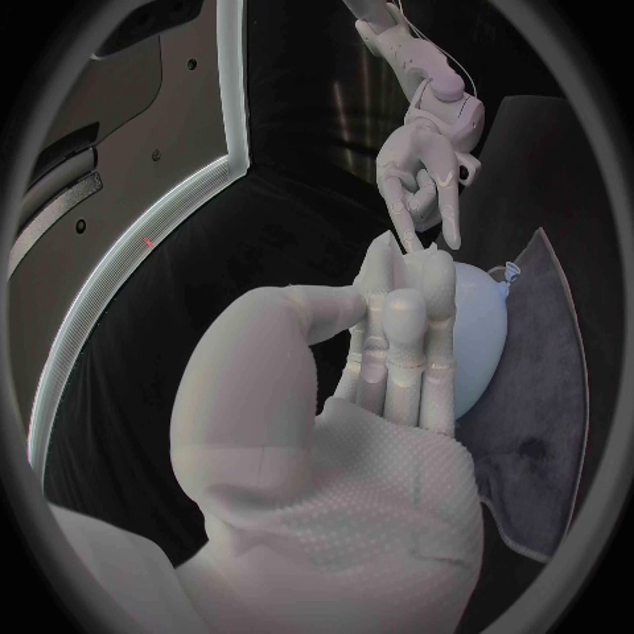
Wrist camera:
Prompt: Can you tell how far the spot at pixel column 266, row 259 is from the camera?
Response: 99.4cm

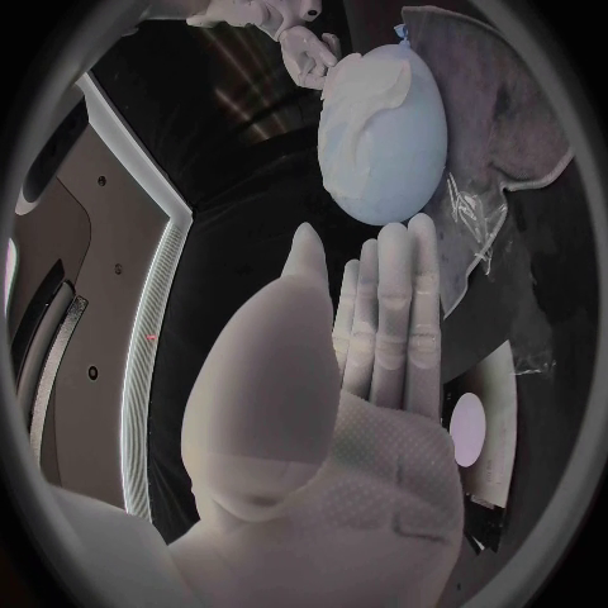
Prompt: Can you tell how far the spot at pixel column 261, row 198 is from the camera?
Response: 111.8cm

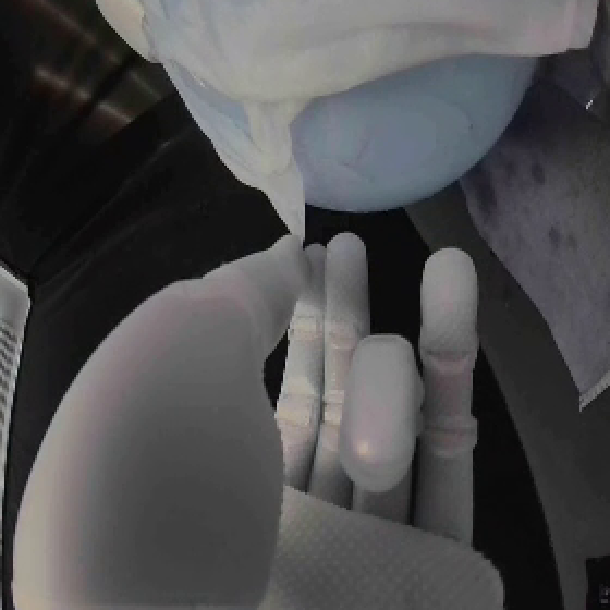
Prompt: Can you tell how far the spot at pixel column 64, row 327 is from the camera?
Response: 95.6cm

